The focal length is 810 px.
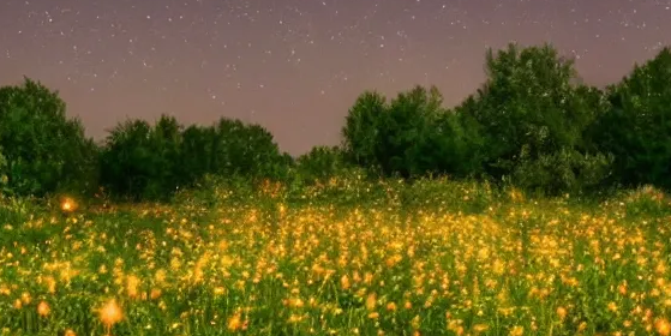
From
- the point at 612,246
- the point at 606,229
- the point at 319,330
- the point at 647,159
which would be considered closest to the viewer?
the point at 319,330

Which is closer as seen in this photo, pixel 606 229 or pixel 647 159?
pixel 606 229

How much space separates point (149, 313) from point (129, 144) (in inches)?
2009

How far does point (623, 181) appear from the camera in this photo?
3755 cm

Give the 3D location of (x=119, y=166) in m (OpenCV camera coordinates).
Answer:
(-14.06, -0.07, 54.78)

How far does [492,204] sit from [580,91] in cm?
2267

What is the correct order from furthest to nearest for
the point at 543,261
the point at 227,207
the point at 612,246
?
the point at 227,207 > the point at 612,246 > the point at 543,261

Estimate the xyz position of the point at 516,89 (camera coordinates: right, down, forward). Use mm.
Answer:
(8665, -3762, 38151)

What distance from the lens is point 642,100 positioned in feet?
123

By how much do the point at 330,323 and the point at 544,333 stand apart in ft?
4.55

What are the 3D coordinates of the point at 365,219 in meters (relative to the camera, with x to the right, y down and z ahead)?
(0.56, 0.94, 14.82)

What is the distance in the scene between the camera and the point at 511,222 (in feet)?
47.9

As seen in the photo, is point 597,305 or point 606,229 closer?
point 597,305

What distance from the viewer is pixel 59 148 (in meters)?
58.4

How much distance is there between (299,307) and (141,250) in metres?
5.36

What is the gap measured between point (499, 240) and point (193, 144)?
53454mm

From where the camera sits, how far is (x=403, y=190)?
23629 mm

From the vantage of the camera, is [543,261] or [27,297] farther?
[543,261]

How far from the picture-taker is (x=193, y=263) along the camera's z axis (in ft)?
26.6

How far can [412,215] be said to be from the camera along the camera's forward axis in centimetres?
1640

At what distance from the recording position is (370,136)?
4273cm

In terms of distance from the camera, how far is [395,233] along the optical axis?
11535 mm

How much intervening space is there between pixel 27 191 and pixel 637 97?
3538 cm
